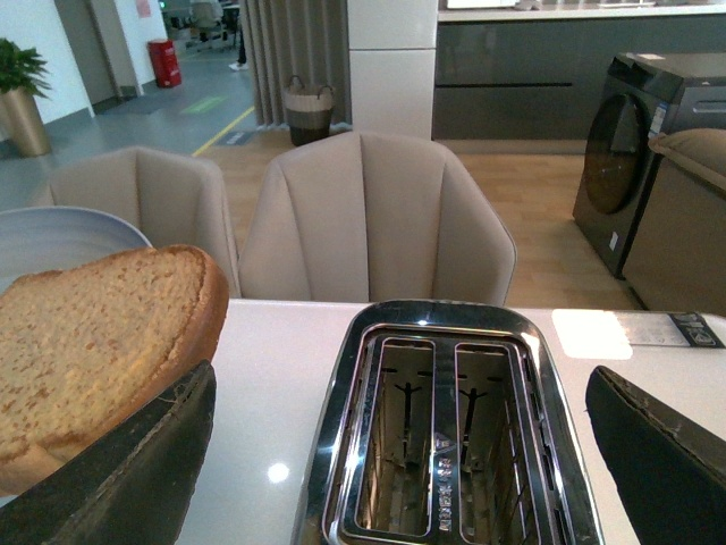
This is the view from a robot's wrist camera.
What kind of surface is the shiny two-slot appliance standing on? A white tabletop.
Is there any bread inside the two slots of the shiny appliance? No, both are empty.
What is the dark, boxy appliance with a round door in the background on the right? It is a front-loading washing machine.
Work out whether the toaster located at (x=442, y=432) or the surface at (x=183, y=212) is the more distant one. the surface at (x=183, y=212)
